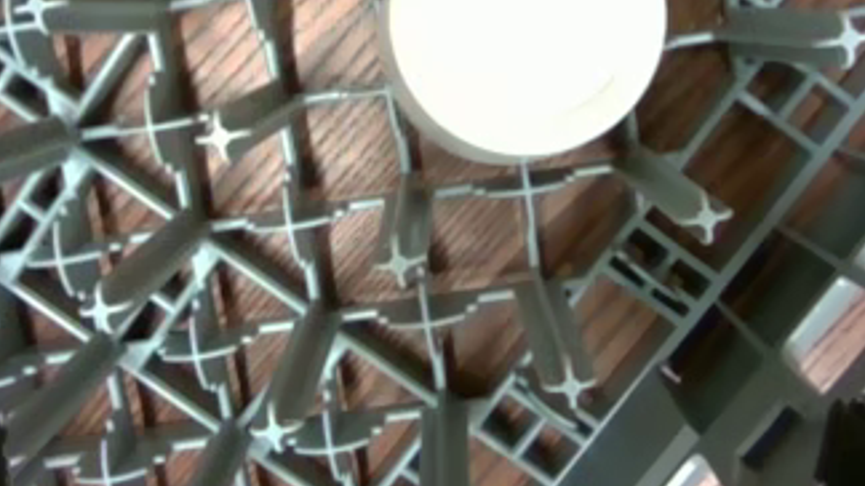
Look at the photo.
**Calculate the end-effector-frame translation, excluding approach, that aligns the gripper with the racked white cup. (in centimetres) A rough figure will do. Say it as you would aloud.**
Two centimetres right, two centimetres up

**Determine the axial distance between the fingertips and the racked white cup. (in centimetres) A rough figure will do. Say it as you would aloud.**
Ten centimetres

